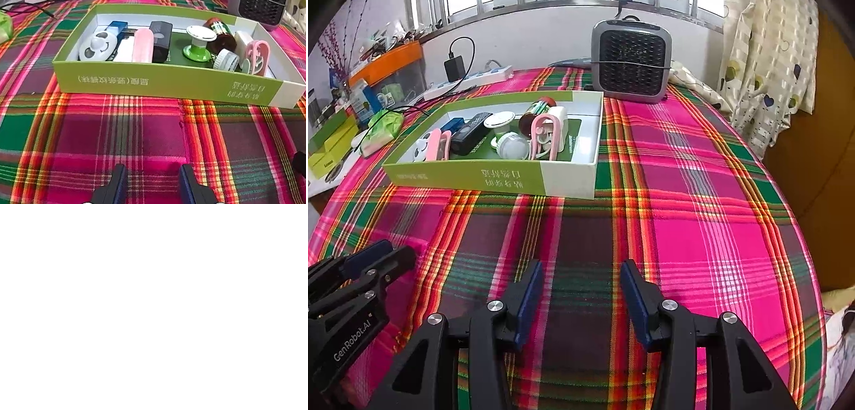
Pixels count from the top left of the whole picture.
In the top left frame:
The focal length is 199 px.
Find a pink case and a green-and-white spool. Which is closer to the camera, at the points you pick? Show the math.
Pink case: pixel (143, 45), depth ≈ 16.6 cm
Green-and-white spool: pixel (199, 43), depth ≈ 20.0 cm
Depths: 16.6 < 20.0
Answer: pink case
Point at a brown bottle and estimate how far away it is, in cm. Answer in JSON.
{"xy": [220, 33], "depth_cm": 20.7}
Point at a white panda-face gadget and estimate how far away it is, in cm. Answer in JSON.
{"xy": [98, 47], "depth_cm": 18.6}
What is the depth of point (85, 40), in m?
0.218
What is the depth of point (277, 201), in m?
0.117
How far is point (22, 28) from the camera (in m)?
0.273
